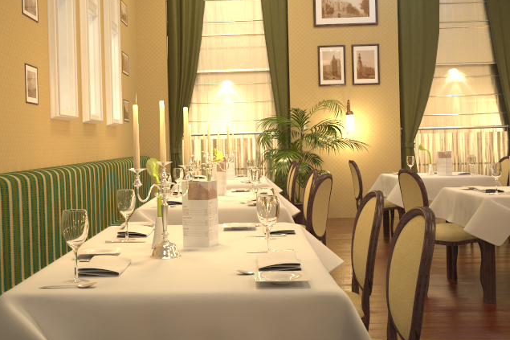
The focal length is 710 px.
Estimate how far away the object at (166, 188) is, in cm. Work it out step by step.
Opposite edges: (162, 172), (167, 205)
Physical size ≈ 23.4 cm
Apparent size = √((167 − 162)² + (205 − 172)²) = 33 px
Distance from the camera = focal length × physical size ÷ apparent size = 710 × 23.4 ÷ 33 = 503.5 cm
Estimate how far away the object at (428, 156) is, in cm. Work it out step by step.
Opposite edges: (419, 143), (433, 173)
Physical size ≈ 37.6 cm
Apparent size = √((433 − 419)² + (173 − 143)²) = 33 px
Distance from the camera = focal length × physical size ÷ apparent size = 710 × 37.6 ÷ 33 = 809.0 cm
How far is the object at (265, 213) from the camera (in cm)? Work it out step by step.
Opposite edges: (267, 186), (267, 240)
Physical size ≈ 23.8 cm
Apparent size = 240 − 186 = 54 px
Distance from the camera = focal length × physical size ÷ apparent size = 710 × 23.8 ÷ 54 = 312.9 cm
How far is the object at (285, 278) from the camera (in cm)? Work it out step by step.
Opposite edges: (254, 277), (308, 277)
Physical size ≈ 16.2 cm
Apparent size = 308 − 254 = 54 px
Distance from the camera = focal length × physical size ÷ apparent size = 710 × 16.2 ÷ 54 = 213.0 cm
